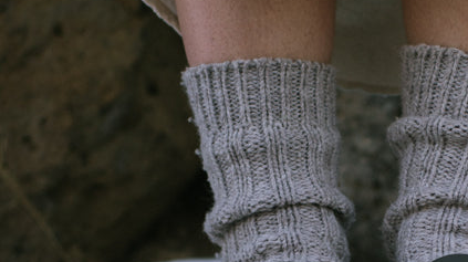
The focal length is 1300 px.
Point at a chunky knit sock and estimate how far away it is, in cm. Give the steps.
Pixel: (271, 165)
Opposite edges: (249, 61), (291, 260)
Span in the image = sqrt((291 - 249)^2 + (260 - 61)^2) = 203 px
Physical span ≈ 12.9 cm
Distance = focal length * physical span / span in the image = 1300 * 12.9 / 203 = 82.6 cm
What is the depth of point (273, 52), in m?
0.83
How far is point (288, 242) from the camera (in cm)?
80.7
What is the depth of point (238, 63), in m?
0.82
